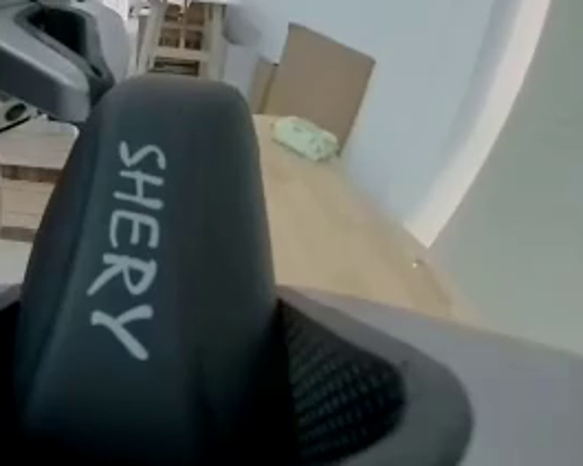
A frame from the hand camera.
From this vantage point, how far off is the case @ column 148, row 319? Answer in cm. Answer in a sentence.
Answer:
The camera sees the case @ column 148, row 319 at a depth of 7.3 centimeters.
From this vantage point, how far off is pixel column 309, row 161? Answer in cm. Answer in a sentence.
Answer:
The camera sees pixel column 309, row 161 at a depth of 89.1 centimeters.
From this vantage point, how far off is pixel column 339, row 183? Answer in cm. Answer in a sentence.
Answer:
The camera sees pixel column 339, row 183 at a depth of 85.3 centimeters.
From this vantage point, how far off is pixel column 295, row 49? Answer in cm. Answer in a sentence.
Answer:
The camera sees pixel column 295, row 49 at a depth of 126.1 centimeters.
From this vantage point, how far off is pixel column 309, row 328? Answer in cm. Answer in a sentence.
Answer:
The camera sees pixel column 309, row 328 at a depth of 9.8 centimeters.
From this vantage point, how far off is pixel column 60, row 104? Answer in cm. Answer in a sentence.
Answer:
The camera sees pixel column 60, row 104 at a depth of 9.8 centimeters.
